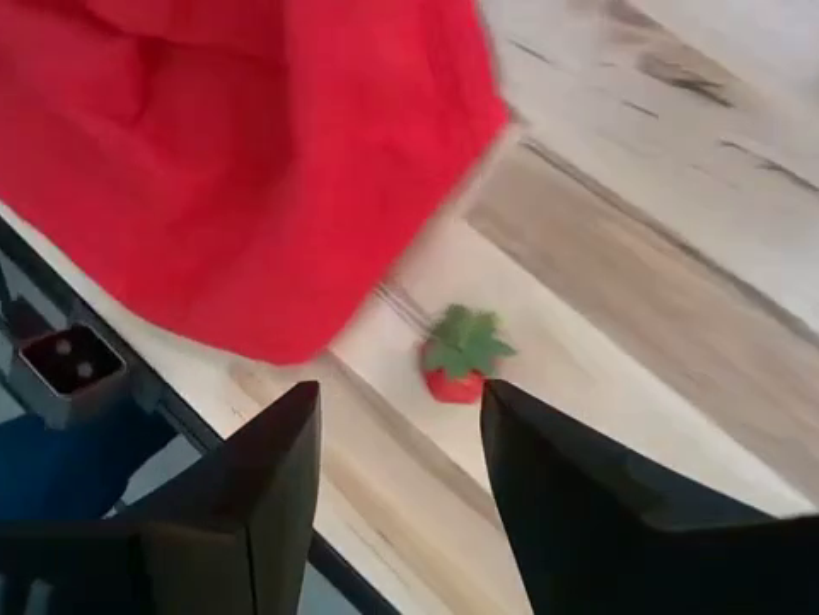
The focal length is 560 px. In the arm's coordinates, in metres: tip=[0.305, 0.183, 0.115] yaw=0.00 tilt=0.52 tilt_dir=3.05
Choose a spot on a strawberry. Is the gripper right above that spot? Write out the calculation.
Strawberry: at (464, 349)
Spot straight below the gripper: (544, 271)
Gap right in the picture ≈ -0.021 m
Gap up in the picture ≈ -0.026 m
Picture right, in the arm's axes = (cos(yaw), sin(yaw)) = (cos(0.00), sin(0.00)) = (1.000, 0.000)
Picture up, in the arm's axes = (-sin(yaw), cos(yaw)) = (0.000, 1.000)
Move = gap right * picture right + gap up * picture up = -0.021 * (1.000, 0.000) + (-0.026) * (0.000, 1.000) = (-0.021, -0.026) m
Goal = tip + move = (0.305, 0.183) + (-0.021, -0.026) = (0.284, 0.157) m
Distance to move = sqrt((-0.021)^2 + (-0.026)^2) = 0.033 m
Lined up (within 0.02 m)? 0.033 >= 0.02, so no
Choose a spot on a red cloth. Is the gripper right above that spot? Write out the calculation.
Red cloth: at (229, 142)
Spot straight below the gripper: (544, 271)
Gap right in the picture ≈ -0.138 m
Gap up in the picture ≈ 0.046 m
Picture right, in the arm's axes = (cos(yaw), sin(yaw)) = (cos(0.00), sin(0.00)) = (1.000, 0.000)
Picture up, in the arm's axes = (-sin(yaw), cos(yaw)) = (0.000, 1.000)
Move = gap right * picture right + gap up * picture up = -0.138 * (1.000, 0.000) + 0.046 * (0.000, 1.000) = (-0.138, 0.046) m
Goal = tip + move = (0.305, 0.183) + (-0.138, 0.046) = (0.167, 0.229) m
Distance to move = sqrt((-0.138)^2 + 0.046^2) = 0.145 m
Lined up (within 0.02 m)? 0.145 >= 0.02, so no
